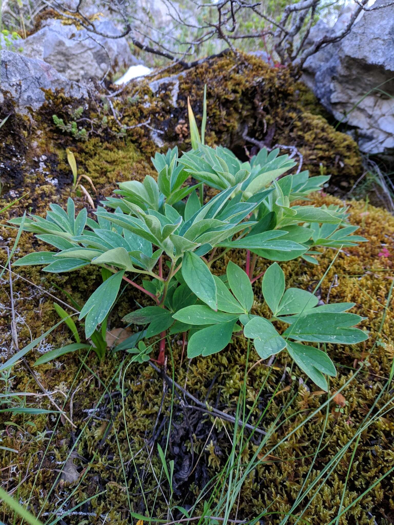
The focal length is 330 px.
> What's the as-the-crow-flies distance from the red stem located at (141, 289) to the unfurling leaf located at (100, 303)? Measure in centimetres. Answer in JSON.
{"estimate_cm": 6.3}
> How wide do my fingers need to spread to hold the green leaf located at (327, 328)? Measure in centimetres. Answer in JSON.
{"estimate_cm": 3.3}
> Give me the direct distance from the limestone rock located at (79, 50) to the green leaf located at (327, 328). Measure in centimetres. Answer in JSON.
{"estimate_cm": 98.3}
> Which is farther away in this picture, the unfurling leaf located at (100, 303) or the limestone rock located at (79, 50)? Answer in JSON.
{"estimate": "limestone rock"}
